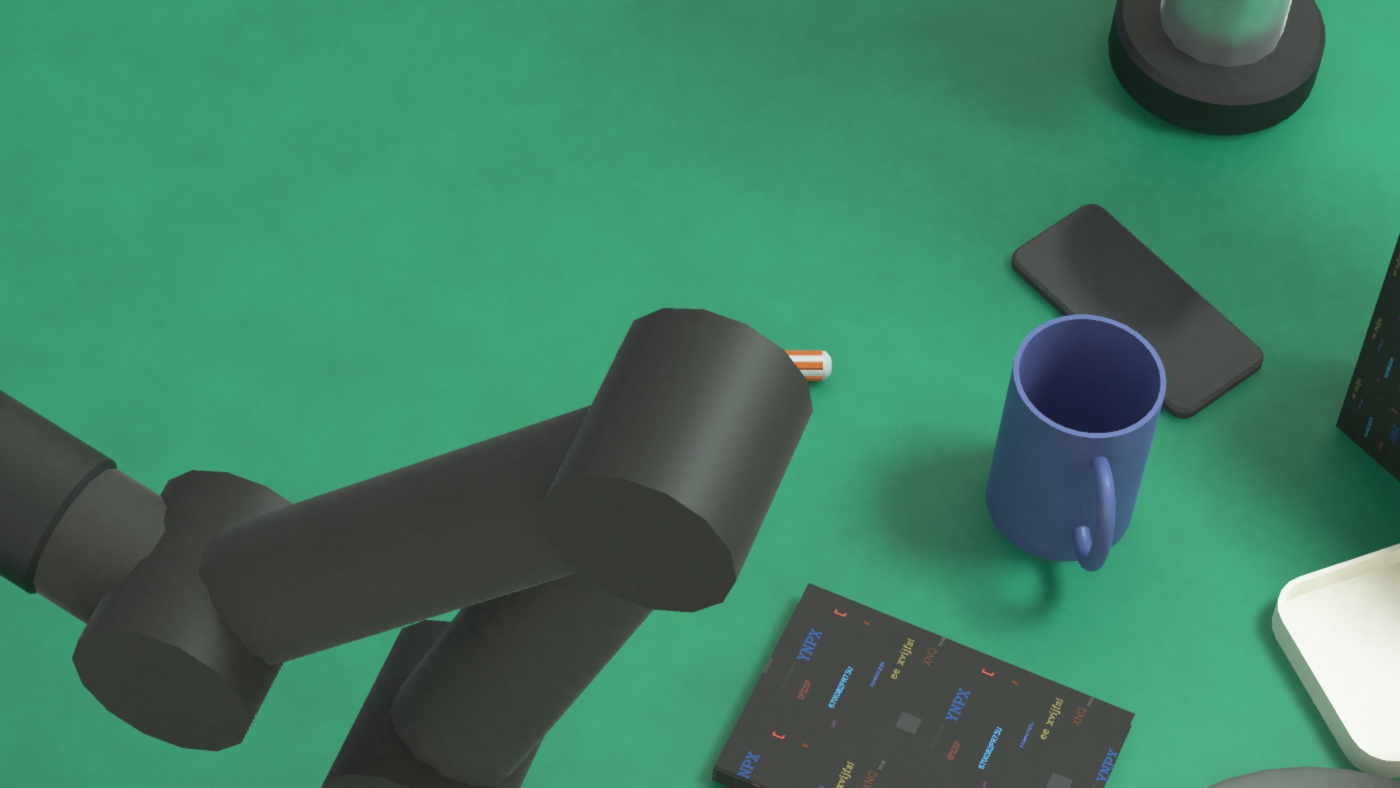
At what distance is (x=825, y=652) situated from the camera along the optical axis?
7.016 ft

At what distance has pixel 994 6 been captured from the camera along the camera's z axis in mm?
2434

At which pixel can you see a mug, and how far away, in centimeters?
(1063, 468), 213.3 centimeters

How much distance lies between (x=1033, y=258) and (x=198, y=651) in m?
0.689

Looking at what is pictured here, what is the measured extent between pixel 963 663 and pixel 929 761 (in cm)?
6.4

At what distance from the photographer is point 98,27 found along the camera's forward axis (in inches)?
93.51

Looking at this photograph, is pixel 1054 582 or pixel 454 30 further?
pixel 454 30

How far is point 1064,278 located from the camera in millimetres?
2304

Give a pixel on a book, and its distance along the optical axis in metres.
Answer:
[909,713], 2.120 metres

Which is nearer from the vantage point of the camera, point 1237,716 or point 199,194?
point 1237,716

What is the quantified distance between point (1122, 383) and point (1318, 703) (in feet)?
0.650

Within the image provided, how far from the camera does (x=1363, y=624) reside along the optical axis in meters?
2.185

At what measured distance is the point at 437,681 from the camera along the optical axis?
1865 millimetres

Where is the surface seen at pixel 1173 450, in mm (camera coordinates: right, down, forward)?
(260, 31, 2248)

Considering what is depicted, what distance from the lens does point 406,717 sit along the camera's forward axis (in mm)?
1902

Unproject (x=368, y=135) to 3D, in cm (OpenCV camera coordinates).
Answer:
(-18.9, -14.8, 234.1)

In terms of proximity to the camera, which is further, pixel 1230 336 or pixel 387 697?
pixel 1230 336

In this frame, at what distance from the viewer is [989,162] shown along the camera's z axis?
236.2 centimetres

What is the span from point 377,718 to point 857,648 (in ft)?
1.048
